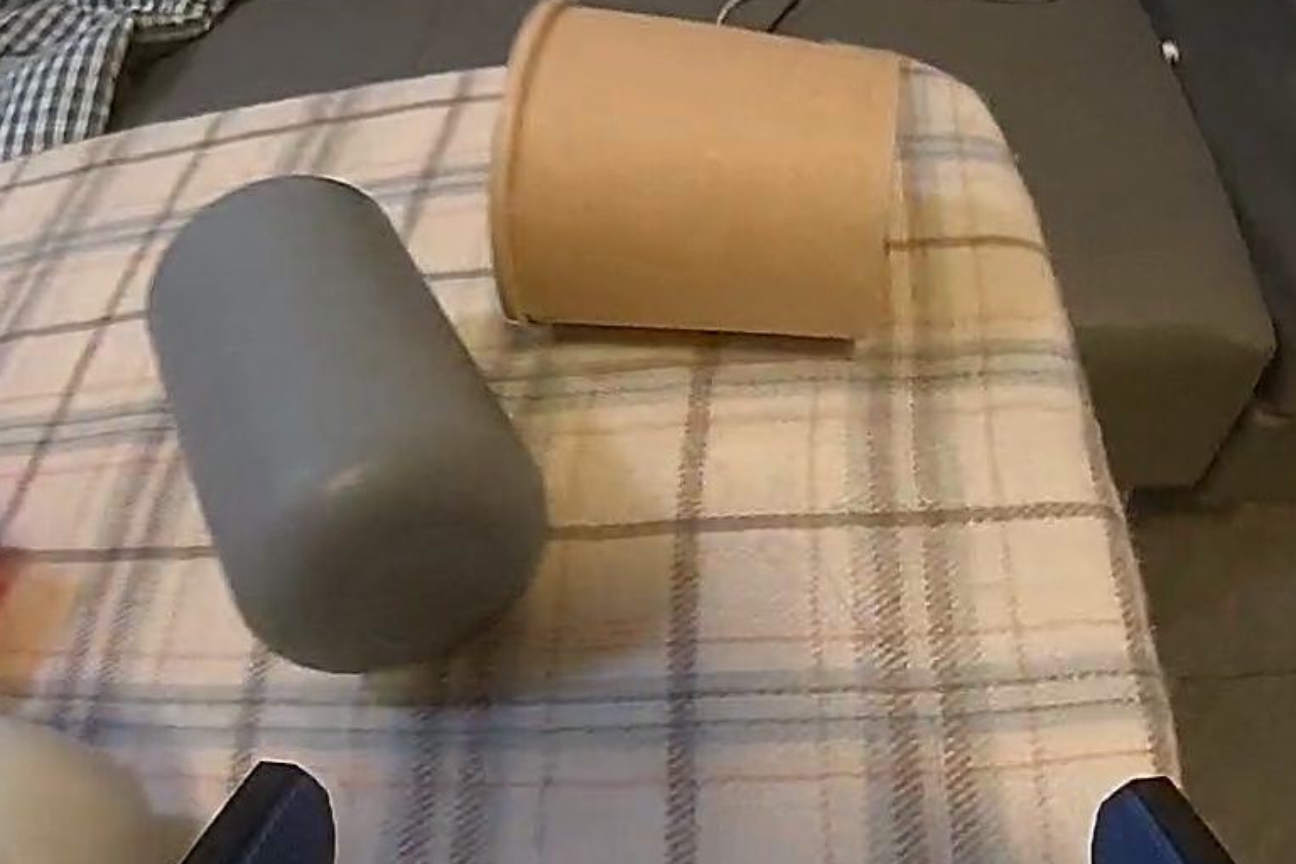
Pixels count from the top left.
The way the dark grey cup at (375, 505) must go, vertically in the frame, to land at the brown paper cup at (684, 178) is up.
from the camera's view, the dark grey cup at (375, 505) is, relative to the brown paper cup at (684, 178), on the left.
